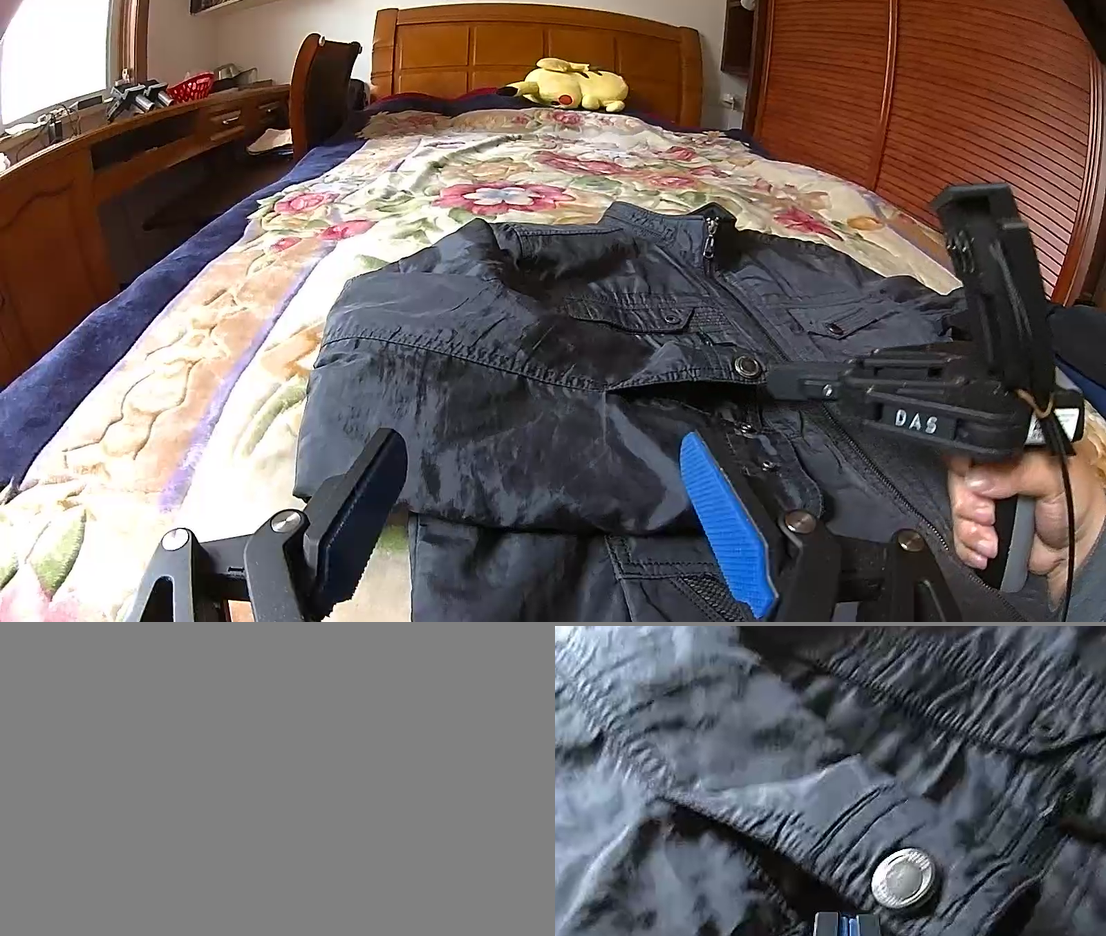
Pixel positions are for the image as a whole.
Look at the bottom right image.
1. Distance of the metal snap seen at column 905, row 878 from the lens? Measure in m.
0.135 m.
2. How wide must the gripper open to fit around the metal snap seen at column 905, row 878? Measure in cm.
1.6 cm.
